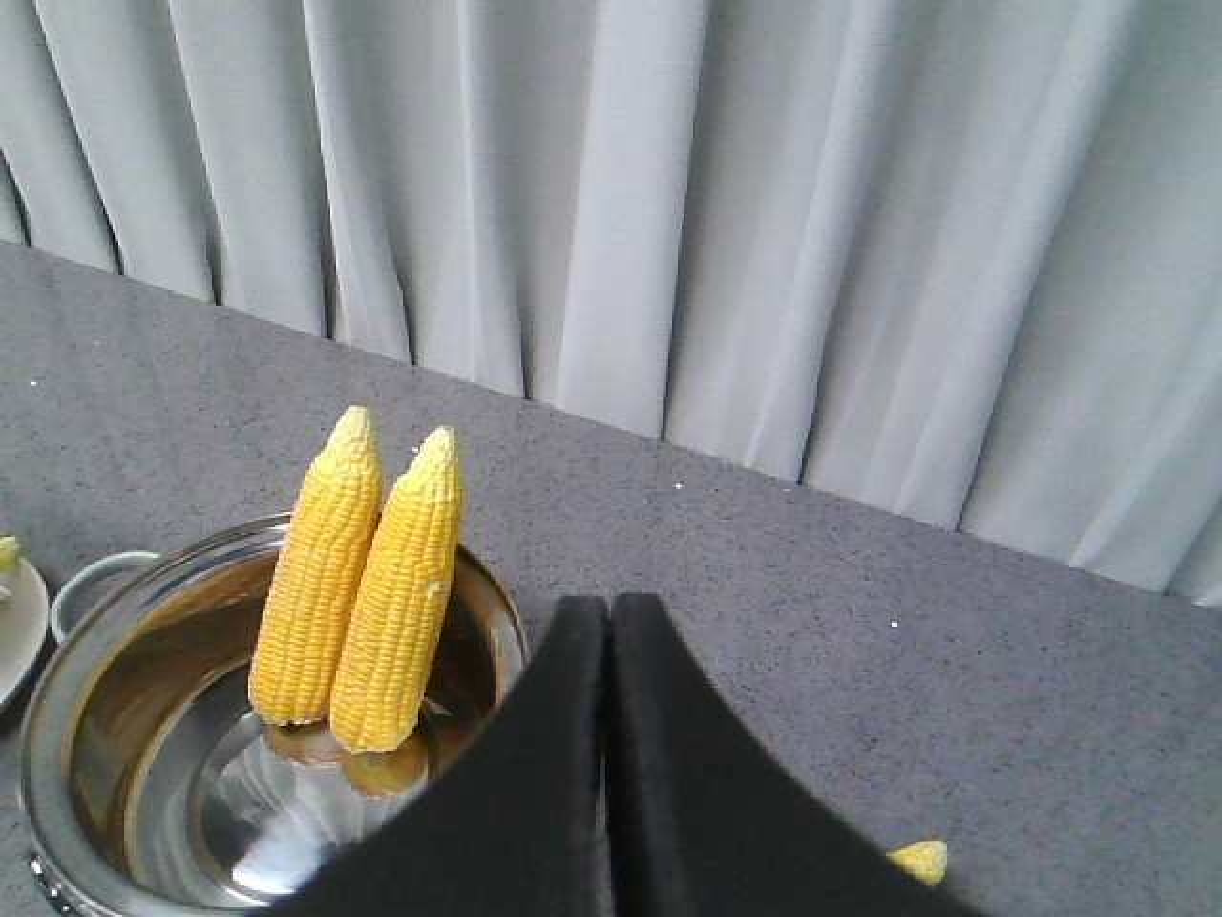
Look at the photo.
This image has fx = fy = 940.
**Question:** Relative to the camera, what is the 3D location of the corn? Give three values in cm along the axes x right, y up, z backward.
**Answer:** -15.3, -7.1, -49.7

